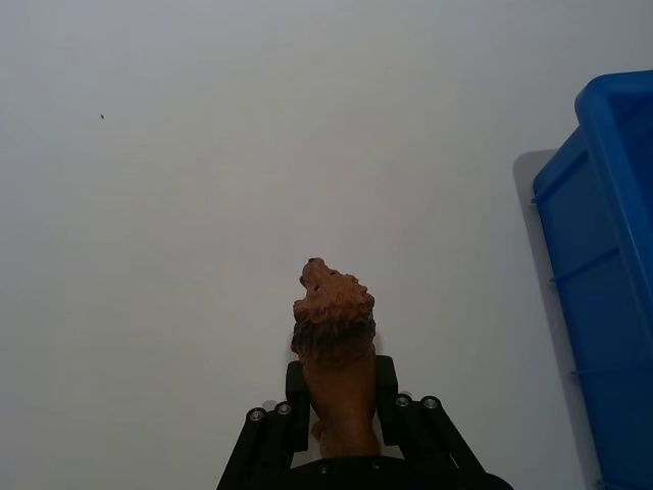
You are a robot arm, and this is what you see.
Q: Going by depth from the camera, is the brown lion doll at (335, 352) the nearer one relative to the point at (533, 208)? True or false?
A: True.
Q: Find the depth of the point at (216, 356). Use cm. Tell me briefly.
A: Roughly 18.8 centimeters.
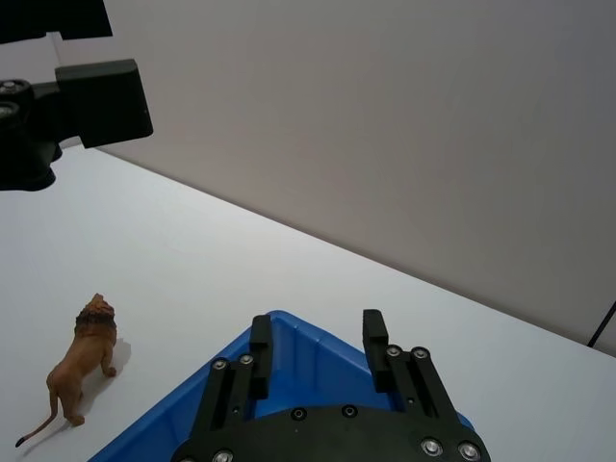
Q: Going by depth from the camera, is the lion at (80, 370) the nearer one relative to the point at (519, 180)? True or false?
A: True.
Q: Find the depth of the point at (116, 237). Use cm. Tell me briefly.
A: Roughly 53.1 centimeters.
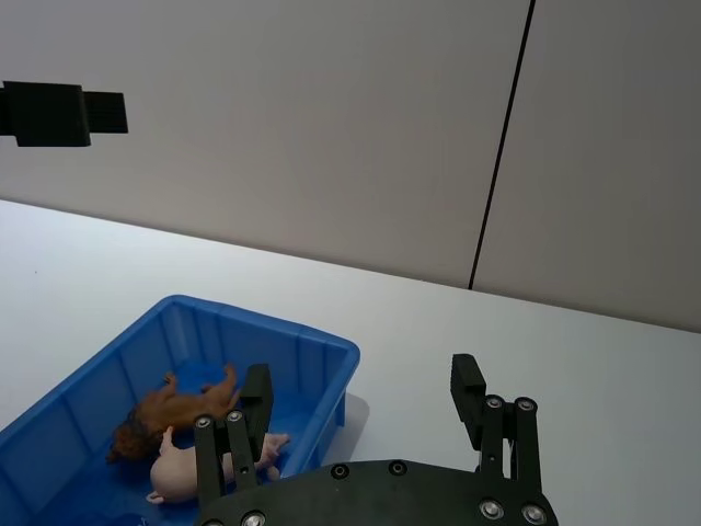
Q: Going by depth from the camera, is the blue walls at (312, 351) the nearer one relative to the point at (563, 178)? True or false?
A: True.
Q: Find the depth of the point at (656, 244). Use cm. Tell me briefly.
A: Roughly 43.9 centimeters.
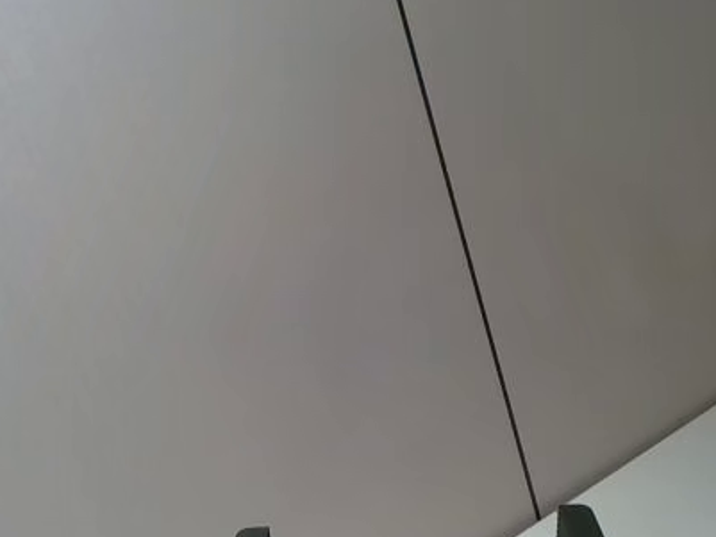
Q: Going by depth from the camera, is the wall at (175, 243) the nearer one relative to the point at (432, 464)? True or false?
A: True.
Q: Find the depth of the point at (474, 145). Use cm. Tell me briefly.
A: Roughly 54.3 centimeters.
